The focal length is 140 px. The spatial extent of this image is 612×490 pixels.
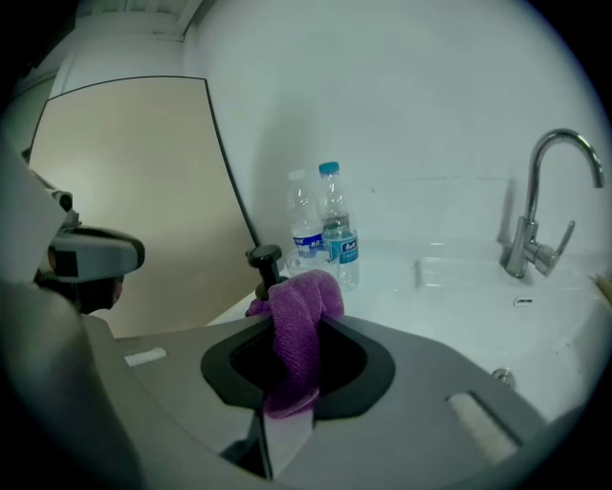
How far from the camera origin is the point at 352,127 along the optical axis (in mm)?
271

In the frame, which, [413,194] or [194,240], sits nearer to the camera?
[413,194]

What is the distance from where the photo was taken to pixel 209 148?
1.736 feet

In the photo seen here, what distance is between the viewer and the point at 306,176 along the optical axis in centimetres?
38.8

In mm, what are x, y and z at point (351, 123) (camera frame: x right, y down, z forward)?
(104, -270, 268)

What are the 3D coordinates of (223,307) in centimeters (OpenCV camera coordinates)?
(-33.2, 26.4, 50.7)

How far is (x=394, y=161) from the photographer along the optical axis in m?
0.25

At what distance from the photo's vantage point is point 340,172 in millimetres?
331

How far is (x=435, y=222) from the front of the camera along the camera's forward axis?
9.78 inches

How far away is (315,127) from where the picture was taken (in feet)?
1.04

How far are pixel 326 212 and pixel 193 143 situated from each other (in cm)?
71.6

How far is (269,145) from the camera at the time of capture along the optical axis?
41.8cm

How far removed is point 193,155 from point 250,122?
29.8 centimetres

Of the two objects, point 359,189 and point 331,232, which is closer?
point 331,232

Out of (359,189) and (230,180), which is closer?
(359,189)

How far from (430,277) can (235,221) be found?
2.217 feet

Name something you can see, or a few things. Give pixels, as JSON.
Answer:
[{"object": "cloth", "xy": [298, 329]}]

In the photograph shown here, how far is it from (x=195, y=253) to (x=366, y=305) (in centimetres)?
58.2
